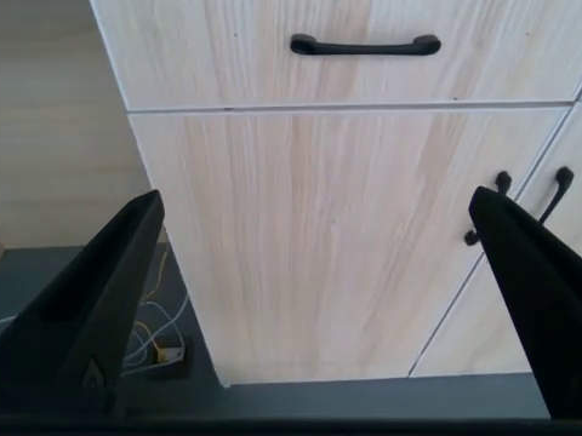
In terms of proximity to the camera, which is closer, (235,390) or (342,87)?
(342,87)

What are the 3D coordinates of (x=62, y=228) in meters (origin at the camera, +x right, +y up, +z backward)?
(-0.695, -0.031, -1.204)

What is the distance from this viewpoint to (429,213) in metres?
0.53

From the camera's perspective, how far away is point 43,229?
1.20m

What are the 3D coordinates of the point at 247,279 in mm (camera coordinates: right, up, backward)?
(-65, -94, -609)

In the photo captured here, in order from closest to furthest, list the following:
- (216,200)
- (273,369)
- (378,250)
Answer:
(216,200) < (378,250) < (273,369)

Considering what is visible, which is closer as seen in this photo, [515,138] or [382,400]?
[515,138]

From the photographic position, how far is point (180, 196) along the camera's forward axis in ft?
1.54

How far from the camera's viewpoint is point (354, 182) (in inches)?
18.63

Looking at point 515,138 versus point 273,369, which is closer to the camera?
point 515,138

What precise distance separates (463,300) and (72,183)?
1005 millimetres

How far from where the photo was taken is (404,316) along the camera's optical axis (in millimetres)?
738

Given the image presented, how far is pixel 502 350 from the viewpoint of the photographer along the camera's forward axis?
911 mm

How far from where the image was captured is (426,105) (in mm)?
402

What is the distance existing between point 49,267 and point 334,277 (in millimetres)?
997

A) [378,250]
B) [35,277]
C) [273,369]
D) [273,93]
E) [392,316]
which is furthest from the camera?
[35,277]

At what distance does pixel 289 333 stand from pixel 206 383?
37.1 cm

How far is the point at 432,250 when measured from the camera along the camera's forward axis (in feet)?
1.93

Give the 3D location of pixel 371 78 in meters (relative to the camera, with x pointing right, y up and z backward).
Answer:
(0.076, 0.132, -0.374)

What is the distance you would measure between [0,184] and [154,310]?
535 mm

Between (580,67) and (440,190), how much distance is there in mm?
186

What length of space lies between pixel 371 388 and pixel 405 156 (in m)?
0.71

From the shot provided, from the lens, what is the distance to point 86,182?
3.522ft
